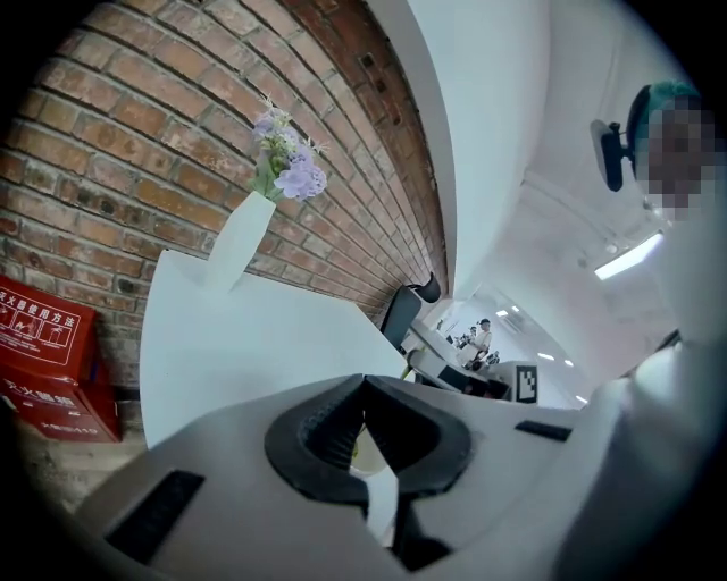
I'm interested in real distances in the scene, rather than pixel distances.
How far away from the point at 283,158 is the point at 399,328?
1.214 meters

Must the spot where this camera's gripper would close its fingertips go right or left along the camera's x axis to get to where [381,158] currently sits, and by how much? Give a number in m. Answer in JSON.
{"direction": "right", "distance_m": 0.046}

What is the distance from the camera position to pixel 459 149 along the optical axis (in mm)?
436

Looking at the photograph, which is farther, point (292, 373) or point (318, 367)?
point (318, 367)

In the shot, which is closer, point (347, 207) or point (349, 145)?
point (349, 145)

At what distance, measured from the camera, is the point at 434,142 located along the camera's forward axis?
44.5 centimetres

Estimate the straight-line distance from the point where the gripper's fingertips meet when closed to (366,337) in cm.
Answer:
58.6

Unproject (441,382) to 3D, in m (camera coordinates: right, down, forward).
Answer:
(0.091, 0.108, 0.178)

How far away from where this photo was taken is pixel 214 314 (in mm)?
262

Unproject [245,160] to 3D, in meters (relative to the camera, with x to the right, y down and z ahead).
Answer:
(-0.246, -0.272, 0.265)

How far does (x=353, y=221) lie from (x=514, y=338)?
5829 millimetres

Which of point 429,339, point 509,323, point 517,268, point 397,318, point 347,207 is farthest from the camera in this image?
point 509,323

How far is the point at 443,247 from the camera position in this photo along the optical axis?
133.7 cm

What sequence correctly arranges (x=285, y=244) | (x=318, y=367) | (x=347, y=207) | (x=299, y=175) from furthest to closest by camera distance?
(x=347, y=207) > (x=285, y=244) > (x=318, y=367) > (x=299, y=175)

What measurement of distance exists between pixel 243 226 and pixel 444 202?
0.835 meters

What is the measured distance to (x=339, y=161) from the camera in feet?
1.313

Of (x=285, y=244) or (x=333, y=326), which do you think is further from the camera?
(x=333, y=326)

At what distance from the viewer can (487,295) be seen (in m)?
4.391

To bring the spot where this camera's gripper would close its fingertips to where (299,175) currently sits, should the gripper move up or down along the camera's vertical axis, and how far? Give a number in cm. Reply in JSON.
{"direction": "up", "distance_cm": 22.3}

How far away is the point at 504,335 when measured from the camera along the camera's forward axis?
413.8 cm

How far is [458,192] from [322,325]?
75.5 centimetres

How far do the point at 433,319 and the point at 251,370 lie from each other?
3.222 meters

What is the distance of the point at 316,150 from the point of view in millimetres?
345

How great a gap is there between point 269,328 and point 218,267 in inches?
6.54

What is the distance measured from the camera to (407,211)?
73.2 centimetres

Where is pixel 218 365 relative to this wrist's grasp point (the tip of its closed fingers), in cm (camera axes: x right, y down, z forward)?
(-23.1, 6.2, 9.5)

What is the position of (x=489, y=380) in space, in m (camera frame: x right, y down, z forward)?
(0.156, 0.113, 0.173)
